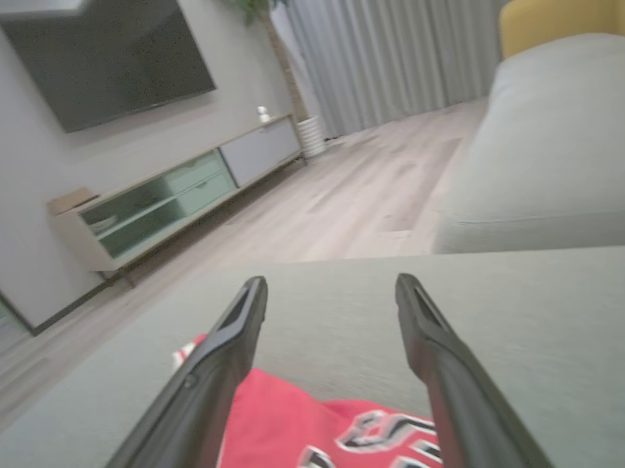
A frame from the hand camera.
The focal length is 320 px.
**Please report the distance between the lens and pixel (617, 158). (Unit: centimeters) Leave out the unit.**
41.0

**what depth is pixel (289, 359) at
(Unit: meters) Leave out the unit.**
0.270

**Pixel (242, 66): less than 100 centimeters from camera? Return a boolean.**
false

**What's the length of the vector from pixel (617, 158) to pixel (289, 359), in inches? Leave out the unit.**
19.7

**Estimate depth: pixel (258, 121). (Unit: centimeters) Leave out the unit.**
310.7

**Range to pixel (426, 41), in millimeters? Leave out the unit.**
3082

